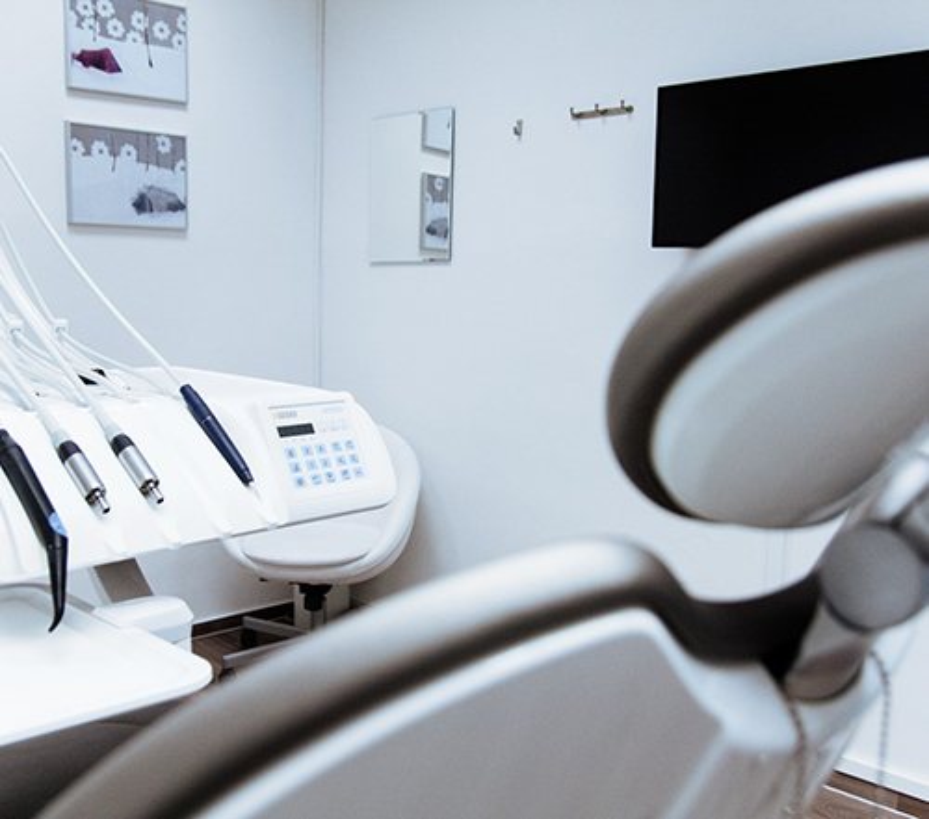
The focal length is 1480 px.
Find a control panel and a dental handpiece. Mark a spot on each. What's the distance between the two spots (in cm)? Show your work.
Control panel: at (329, 457), depth ≈ 236.5 cm
Dental handpiece: at (216, 433), depth ≈ 228.1 cm
Difference in the image plane ≈ 17.2 cm
Depth difference = 236.5 − 228.1 = 8.4 cm
Distance = √(difference in the image plane² + depth difference²) = √(17.2² + 8.4²) = 19.1 cm
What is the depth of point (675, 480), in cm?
158.0
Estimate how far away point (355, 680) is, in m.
1.535
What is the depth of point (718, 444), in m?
1.567
